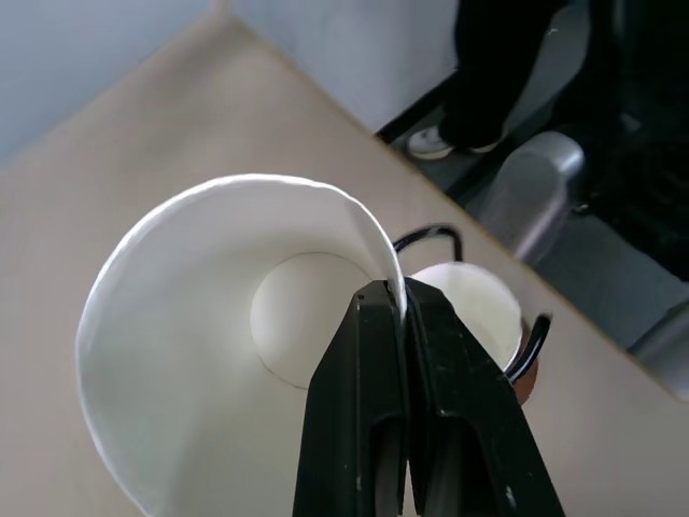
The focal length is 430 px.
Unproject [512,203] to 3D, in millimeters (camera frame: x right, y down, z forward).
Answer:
(198, -68, 501)

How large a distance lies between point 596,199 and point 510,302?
0.977ft

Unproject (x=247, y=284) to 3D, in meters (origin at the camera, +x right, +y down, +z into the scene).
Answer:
(-0.033, 0.008, 0.143)

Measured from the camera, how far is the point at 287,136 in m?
0.432

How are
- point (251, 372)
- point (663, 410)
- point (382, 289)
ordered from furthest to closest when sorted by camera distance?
point (663, 410), point (251, 372), point (382, 289)

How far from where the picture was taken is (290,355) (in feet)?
0.491

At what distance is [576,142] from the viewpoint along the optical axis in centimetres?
44.7

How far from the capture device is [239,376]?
14.0 cm

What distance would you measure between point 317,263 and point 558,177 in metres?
0.400

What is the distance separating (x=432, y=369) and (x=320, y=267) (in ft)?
0.268

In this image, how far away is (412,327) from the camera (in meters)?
0.073

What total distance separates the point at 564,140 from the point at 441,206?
0.202 m

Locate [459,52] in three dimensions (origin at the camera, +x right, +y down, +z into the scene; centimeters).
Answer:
(23.4, -42.9, 86.5)

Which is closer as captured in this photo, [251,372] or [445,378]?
[445,378]

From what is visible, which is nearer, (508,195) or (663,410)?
(663,410)

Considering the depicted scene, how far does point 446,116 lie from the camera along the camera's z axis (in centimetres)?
104.1

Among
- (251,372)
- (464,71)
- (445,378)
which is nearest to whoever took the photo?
(445,378)

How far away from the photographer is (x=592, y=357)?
0.281 m

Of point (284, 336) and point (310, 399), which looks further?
point (284, 336)

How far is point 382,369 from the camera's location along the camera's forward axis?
0.214ft

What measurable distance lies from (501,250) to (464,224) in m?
0.036

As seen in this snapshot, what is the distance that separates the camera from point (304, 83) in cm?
45.1
